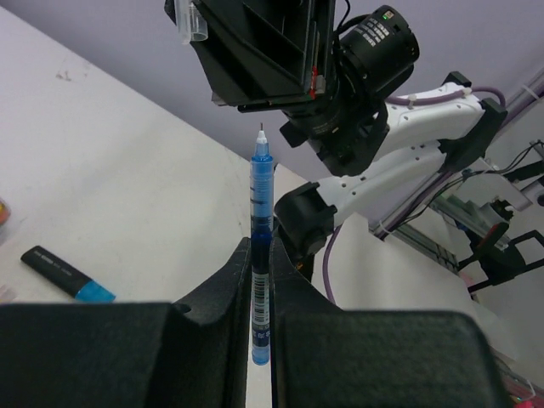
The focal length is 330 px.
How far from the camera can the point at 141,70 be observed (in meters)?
0.714

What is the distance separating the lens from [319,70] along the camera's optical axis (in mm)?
206

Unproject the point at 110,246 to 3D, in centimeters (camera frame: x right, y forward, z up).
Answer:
(-21.6, 42.7, -5.1)

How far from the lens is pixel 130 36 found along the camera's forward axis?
0.681m

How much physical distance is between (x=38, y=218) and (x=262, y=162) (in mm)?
395

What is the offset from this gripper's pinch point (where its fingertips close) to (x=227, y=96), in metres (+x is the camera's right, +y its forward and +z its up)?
(-0.022, 0.055, 0.092)

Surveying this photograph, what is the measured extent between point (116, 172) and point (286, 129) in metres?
0.323

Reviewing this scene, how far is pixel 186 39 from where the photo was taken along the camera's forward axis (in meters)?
0.139

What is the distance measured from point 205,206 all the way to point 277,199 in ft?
0.563

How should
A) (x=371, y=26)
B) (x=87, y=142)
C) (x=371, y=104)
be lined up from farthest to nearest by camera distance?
(x=87, y=142) > (x=371, y=104) > (x=371, y=26)

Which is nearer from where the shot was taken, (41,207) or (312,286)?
(312,286)

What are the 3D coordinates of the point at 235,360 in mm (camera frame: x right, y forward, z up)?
(-12, 92, -43)

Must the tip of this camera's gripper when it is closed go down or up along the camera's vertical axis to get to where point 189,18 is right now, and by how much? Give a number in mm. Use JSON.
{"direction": "up", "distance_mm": 103}

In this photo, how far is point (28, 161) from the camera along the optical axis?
447 millimetres

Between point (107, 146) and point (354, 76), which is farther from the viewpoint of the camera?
point (107, 146)

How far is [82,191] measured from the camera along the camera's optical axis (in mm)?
460

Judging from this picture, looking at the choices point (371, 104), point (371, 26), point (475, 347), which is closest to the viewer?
point (475, 347)

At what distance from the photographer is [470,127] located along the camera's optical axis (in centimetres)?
44.1

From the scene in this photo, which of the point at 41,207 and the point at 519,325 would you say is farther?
the point at 519,325

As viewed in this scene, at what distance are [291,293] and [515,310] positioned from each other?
9.633ft

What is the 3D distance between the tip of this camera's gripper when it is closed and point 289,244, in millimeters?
339

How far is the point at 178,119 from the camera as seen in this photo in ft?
2.351

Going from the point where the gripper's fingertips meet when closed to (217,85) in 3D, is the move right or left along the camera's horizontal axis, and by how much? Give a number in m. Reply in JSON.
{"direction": "left", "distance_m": 0.027}

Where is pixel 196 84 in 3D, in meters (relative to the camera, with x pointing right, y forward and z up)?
(-0.174, 0.714, 0.264)

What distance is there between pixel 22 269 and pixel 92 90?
40.3 cm

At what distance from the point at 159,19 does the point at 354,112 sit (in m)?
0.544

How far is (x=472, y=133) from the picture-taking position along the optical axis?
17.66 inches
